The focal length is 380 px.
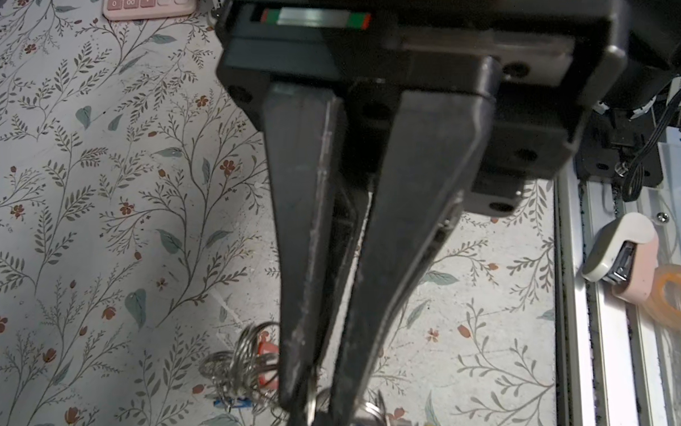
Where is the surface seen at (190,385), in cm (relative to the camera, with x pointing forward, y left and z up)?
(30.0, 12.3, -13.2)

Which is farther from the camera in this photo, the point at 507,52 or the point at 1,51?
the point at 1,51

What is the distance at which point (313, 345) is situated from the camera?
0.10 meters

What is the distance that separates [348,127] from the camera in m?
0.11

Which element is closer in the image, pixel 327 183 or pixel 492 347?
pixel 327 183

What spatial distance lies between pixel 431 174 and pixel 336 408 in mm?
60

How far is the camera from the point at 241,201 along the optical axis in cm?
37.0

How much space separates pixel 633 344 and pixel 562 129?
1.032 ft

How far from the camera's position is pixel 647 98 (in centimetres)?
38.8

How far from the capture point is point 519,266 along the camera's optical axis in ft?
1.15

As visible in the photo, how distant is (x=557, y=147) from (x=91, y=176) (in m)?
0.42

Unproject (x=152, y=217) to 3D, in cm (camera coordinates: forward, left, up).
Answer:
(36.1, 18.6, -0.5)

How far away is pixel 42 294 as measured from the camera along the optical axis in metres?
0.33

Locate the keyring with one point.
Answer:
(244,371)

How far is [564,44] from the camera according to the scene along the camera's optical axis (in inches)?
3.58

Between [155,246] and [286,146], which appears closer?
[286,146]

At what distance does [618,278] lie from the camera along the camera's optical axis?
1.088ft

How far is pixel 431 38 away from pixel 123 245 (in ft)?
1.14
